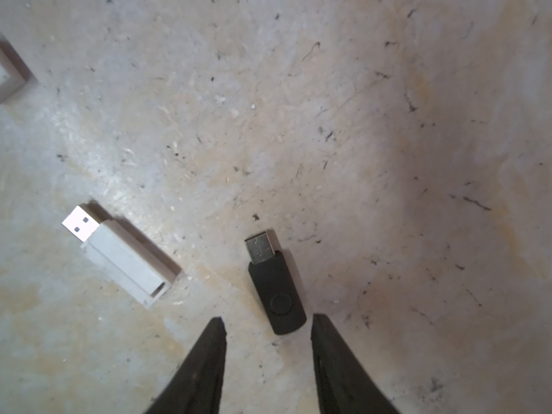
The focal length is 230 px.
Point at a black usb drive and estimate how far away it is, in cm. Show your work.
Location: (267, 268)
Edges: (254, 235), (293, 330)
Size in the image = sqrt((293 - 254)^2 + (330 - 235)^2) = 103 px
Physical size ≈ 5.1 cm
Depth = focal length * physical size / size in the image = 230 * 5.1 / 103 = 11.4 cm
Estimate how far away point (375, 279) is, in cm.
13.0
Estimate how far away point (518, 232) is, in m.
0.132
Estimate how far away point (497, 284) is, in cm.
13.8
